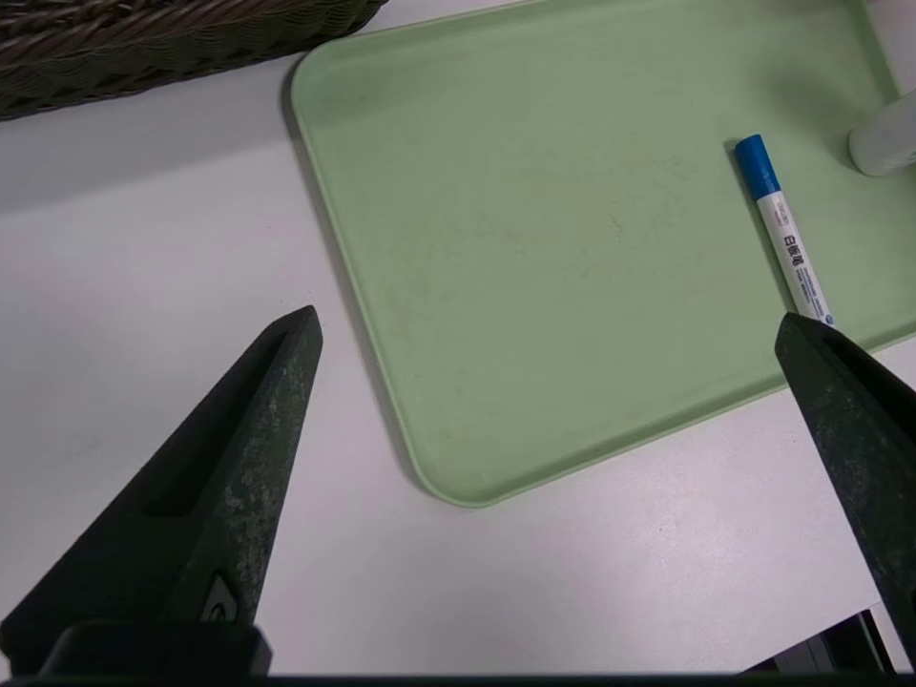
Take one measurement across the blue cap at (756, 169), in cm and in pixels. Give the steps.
Real span ≈ 3.7 cm
Opposite edges: (745, 138), (766, 194)
Apparent span = √((766 - 745)² + (194 - 138)²) = 60 px
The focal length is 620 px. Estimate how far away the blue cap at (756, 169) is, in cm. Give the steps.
Depth = focal length · real span / apparent span = 620 · 3.7 / 60 = 38.2 cm
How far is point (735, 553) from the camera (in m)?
0.353
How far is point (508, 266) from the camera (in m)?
0.352
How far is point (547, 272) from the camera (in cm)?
35.5
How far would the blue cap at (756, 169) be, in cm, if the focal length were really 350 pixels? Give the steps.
Depth = focal length · real span / apparent span = 350 · 3.7 / 60 = 21.6 cm
